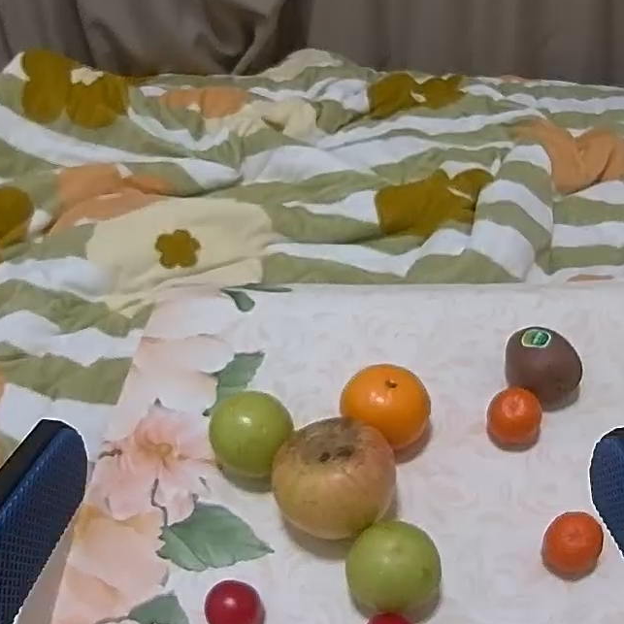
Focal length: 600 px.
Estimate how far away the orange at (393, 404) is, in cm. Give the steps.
Real size: about 5.7 cm
Edges: (352, 378), (427, 426)
Size in pixels = sqrt((427 - 352)^2 + (426 - 378)^2) = 89 px
Depth = focal length * real size / size in pixels = 600 * 5.7 / 89 = 38.4 cm
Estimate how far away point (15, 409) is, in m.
0.64
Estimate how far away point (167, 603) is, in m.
0.29
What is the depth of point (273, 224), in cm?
88.8
